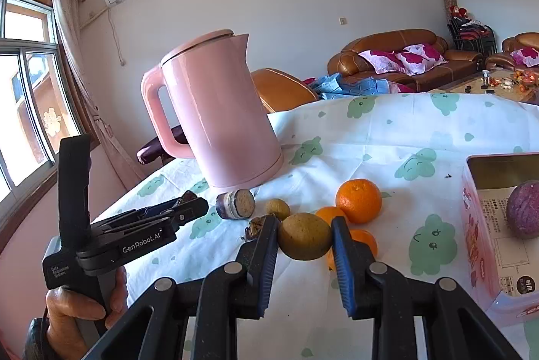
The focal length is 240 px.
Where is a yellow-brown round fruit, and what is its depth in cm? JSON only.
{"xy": [305, 236], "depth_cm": 10.8}
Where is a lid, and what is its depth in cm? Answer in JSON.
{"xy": [224, 33], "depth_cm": 27.4}
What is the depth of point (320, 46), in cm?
249.1
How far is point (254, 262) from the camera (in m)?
0.083
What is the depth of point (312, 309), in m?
0.155
